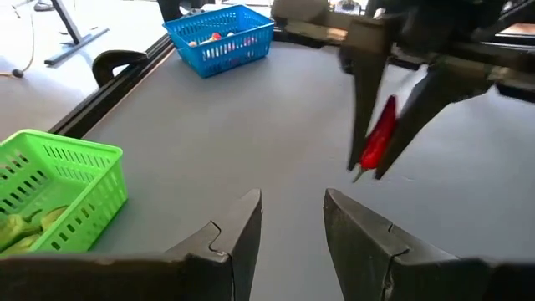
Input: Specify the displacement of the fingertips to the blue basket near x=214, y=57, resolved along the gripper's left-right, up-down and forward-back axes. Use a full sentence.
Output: The end effector reaches the blue basket near x=214, y=57 with its fingertips after moving 9.4cm left, 5.2cm up and 32.9cm forward.
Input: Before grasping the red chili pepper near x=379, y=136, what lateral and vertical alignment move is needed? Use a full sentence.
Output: The end effector points straight at the red chili pepper near x=379, y=136 after shifting 6.0cm right and 0.7cm up.
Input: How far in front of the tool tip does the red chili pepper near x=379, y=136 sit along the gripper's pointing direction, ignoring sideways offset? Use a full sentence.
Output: Along the gripper's pointing direction, the red chili pepper near x=379, y=136 lies ahead of the fingertips by 6.9cm.
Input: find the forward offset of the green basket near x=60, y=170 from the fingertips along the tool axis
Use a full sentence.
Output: The along-axis distance from the fingertips to the green basket near x=60, y=170 works out to 15.0cm.
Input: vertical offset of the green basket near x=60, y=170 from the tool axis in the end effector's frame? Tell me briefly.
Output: Move 5.3cm down.
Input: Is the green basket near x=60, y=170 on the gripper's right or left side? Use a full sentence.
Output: The side of the gripper that the green basket near x=60, y=170 is on is the left.
